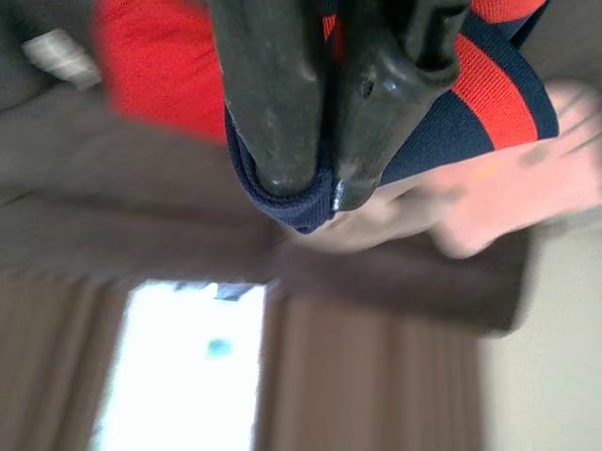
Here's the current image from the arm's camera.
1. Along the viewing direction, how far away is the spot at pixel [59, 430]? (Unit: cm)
114.2 cm
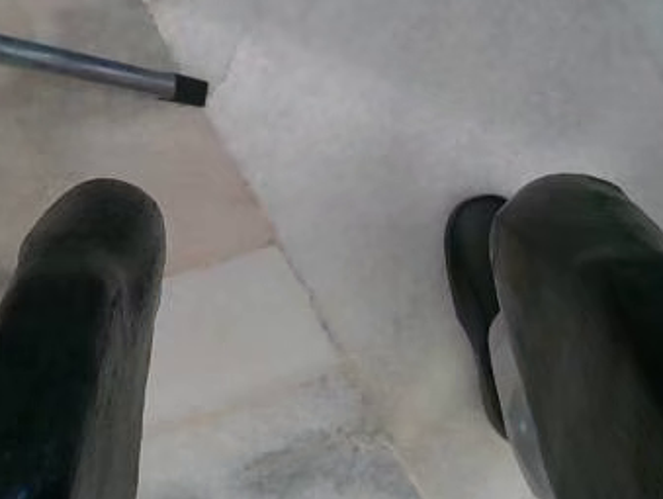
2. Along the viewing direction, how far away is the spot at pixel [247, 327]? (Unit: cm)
62.1 cm
